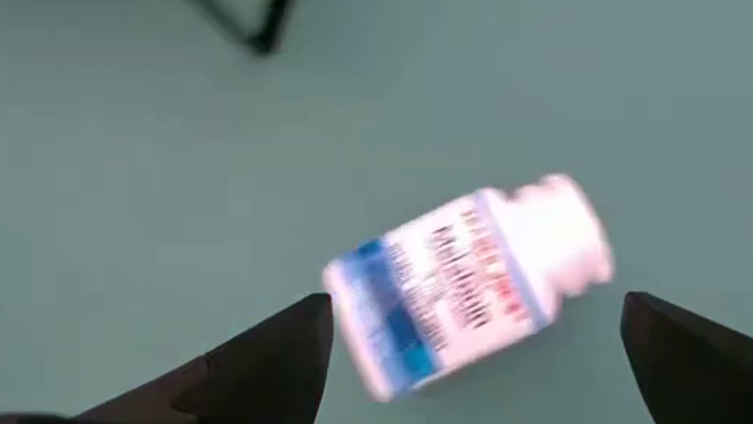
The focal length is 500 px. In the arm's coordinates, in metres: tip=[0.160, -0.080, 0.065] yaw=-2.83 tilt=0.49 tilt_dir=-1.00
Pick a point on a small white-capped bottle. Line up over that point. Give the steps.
Small white-capped bottle: pixel (454, 286)
Going straight down, the gripper lands at: (483, 301)
Gap right in the image ≈ -0.009 m
Gap up in the image ≈ 0.005 m
Image right, in the arm's axes = (cos(yaw), sin(yaw)) = (cos(-2.83), sin(-2.83)) = (-0.952, -0.307)
Image up, in the arm's axes = (-sin(yaw), cos(yaw)) = (0.307, -0.952)
Move = gap right × image right + gap up × image up = -0.009 × (-0.952, -0.307) + 0.005 × (0.307, -0.952) = (0.010, -0.002) m
Target = tip + move = (0.160, -0.080) + (0.010, -0.002) = (0.170, -0.082) m
Length of the move = √(0.010² + (-0.002)²) = 0.010 m
Lined up already (within 0.02 m)? 0.010 < 0.02, so yes
